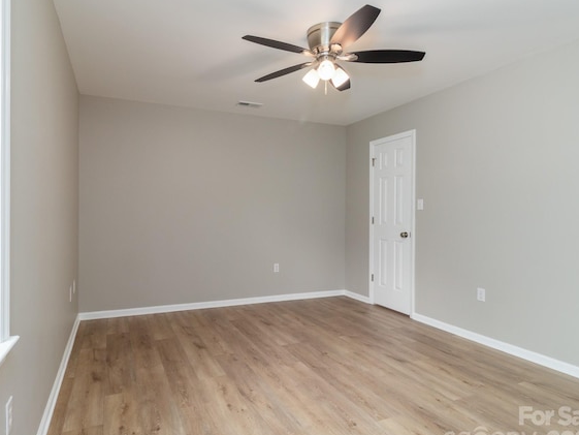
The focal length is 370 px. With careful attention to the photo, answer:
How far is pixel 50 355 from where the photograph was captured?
87.4 inches

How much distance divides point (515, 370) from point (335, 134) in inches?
147

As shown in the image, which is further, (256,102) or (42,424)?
(256,102)

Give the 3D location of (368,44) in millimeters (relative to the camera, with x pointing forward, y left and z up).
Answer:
(2838, -613, 1325)

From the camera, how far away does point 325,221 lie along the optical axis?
213 inches

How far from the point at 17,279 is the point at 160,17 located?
1.89 m

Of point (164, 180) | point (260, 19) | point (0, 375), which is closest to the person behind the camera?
point (0, 375)

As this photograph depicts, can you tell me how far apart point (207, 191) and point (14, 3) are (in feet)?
10.8

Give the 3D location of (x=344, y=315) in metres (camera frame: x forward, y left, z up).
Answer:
(4.36, -0.65, -1.16)

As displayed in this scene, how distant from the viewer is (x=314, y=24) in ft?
8.25

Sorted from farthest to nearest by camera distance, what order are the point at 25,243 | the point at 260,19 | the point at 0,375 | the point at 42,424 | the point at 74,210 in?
1. the point at 74,210
2. the point at 260,19
3. the point at 42,424
4. the point at 25,243
5. the point at 0,375

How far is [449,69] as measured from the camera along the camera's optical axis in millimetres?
3300

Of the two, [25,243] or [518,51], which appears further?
[518,51]

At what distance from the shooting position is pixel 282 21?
2.51 meters

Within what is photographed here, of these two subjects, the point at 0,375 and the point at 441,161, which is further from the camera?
the point at 441,161

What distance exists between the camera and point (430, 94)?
3943 mm

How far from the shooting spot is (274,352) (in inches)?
125

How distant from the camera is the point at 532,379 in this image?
2.63 meters

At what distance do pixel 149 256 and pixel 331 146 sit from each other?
2939 millimetres

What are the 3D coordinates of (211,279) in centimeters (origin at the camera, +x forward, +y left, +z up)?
(472, 100, -79)

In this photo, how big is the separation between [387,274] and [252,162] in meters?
2.28

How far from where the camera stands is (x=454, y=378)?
2.64 metres

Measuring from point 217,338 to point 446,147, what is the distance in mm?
2982
